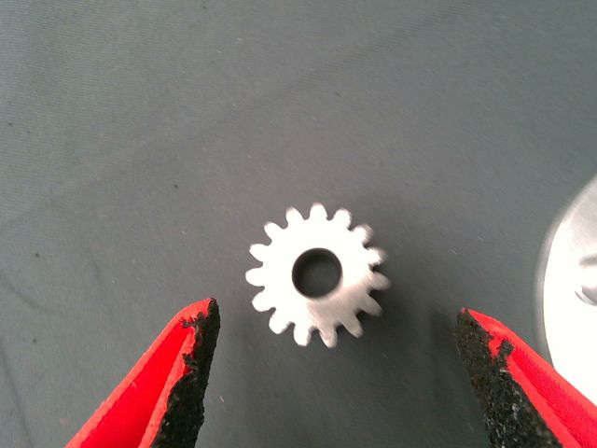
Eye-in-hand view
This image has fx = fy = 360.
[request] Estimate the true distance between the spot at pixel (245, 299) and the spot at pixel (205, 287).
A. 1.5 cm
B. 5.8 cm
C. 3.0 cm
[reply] A
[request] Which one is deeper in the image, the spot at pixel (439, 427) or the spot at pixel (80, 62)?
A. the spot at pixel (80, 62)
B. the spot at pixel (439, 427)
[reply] A
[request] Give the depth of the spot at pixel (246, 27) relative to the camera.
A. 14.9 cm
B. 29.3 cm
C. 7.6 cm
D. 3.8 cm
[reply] A
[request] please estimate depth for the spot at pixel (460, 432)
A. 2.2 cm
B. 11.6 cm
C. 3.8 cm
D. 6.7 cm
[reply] B
